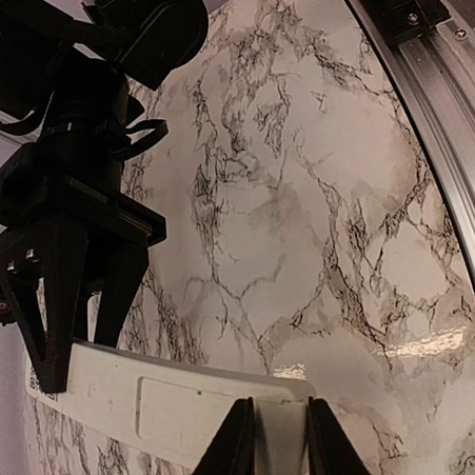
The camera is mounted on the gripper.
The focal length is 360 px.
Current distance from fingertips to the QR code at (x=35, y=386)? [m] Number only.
0.131

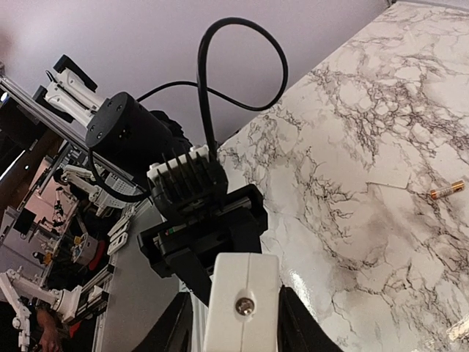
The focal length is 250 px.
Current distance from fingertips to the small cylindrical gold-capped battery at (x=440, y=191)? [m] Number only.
0.268

